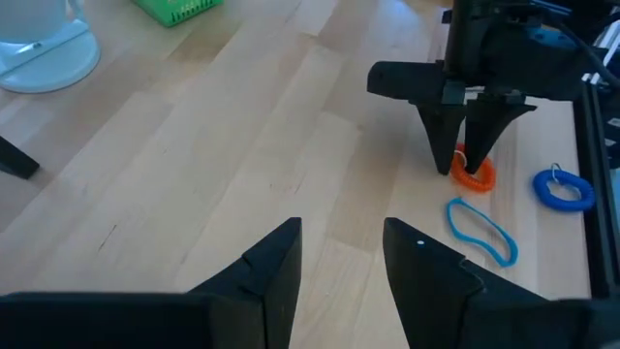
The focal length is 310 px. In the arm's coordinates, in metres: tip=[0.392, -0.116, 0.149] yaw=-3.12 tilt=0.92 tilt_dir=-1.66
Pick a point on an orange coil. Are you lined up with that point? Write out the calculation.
Orange coil: pixel (480, 184)
Going straight down, the gripper lands at: (299, 310)
Error right in the image ≈ 0.175 m
Error up in the image ≈ 0.114 m
Image right, in the arm's axes = (cos(yaw), sin(yaw)) = (cos(-3.12), sin(-3.12)) = (-1.000, -0.022)
Image up, in the arm's axes = (-sin(yaw), cos(yaw)) = (0.022, -1.000)
Move = error right × image right + error up × image up = 0.175 × (-1.000, -0.022) + 0.114 × (0.022, -1.000) = (-0.172, -0.118) m
Goal = tip + move = (0.392, -0.116) + (-0.172, -0.118) = (0.220, -0.234) m
Distance to move = √((-0.172)² + (-0.118)²) = 0.209 m
Lined up (within 0.02 m)? 0.209 ≥ 0.02, so no
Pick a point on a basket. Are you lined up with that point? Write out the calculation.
Basket: pixel (172, 15)
Going straight down, the gripper lands at: (299, 310)
Error right in the image ≈ -0.159 m
Error up in the image ≈ 0.317 m
Image right, in the arm's axes = (cos(yaw), sin(yaw)) = (cos(-3.12), sin(-3.12)) = (-1.000, -0.022)
Image up, in the arm's axes = (-sin(yaw), cos(yaw)) = (0.022, -1.000)
Move = error right × image right + error up × image up = -0.159 × (-1.000, -0.022) + 0.317 × (0.022, -1.000) = (0.166, -0.314) m
Goal = tip + move = (0.392, -0.116) + (0.166, -0.314) = (0.558, -0.430) m
Distance to move = √(0.166² + (-0.314)²) = 0.355 m
Lined up (within 0.02 m)? 0.355 ≥ 0.02, so no
